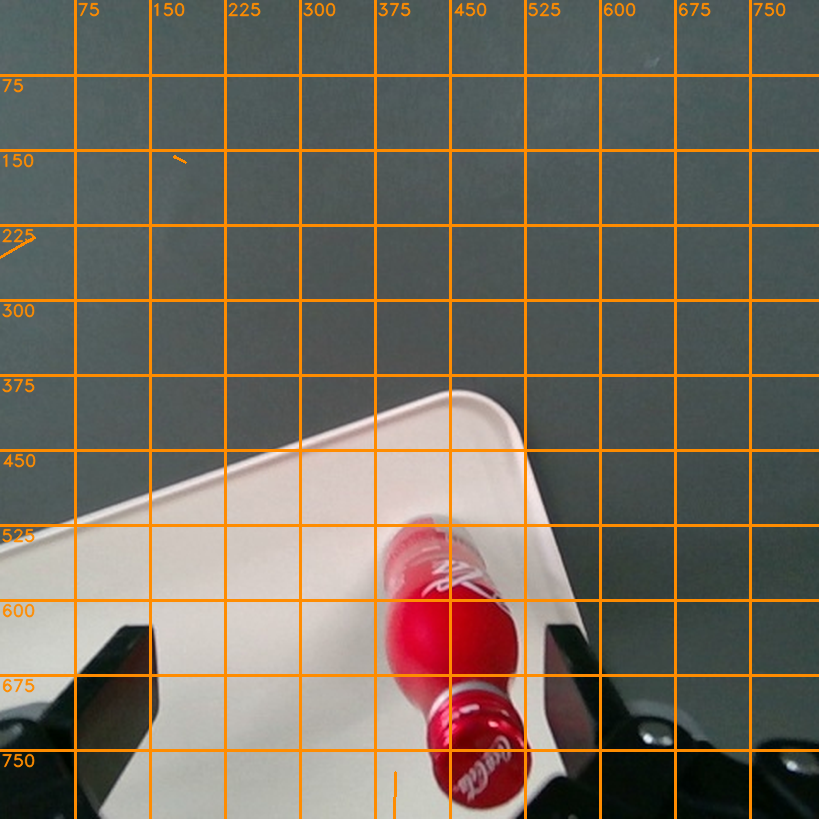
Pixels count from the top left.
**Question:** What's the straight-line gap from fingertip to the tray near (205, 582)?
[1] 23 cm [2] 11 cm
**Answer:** 1

